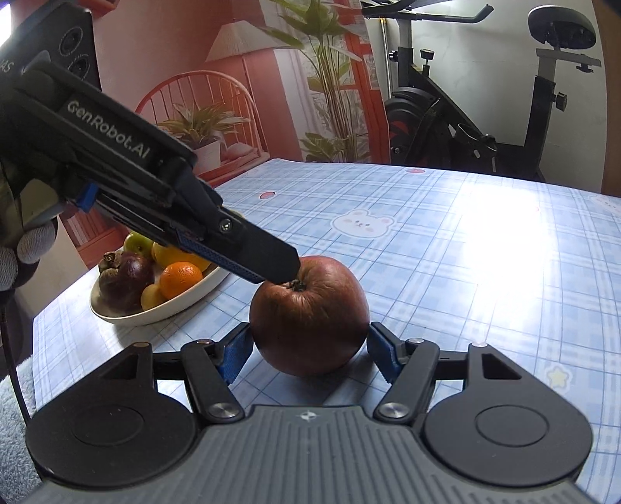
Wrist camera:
Camera distance of pixel (145, 348)? Report lengths in meters. Digits only. 0.080
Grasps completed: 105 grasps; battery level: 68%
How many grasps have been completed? A total of 105 grasps have been completed.
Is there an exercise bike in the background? Yes, there is.
In terms of depth, which comes first from the camera: the wrinkled red apple at pixel (309, 314) or the dark purple fruit at pixel (124, 277)? wrinkled red apple
From the camera's point of view, which is nearer: the exercise bike at pixel (432, 98) or the cream bowl at pixel (128, 320)? cream bowl
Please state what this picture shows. The picture shows a gripper positioned around a round, reddish-brown fruit on a table with a checked covering.
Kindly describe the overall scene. A black gripper surrounds a reddish fruit on a table covered with a light blue and white checked cloth. A bowl of assorted fruit rests on the left side of the table. Behind it are a reddish backdrop depicting a chair, a lamp and plants, as well as a black exercise bike.
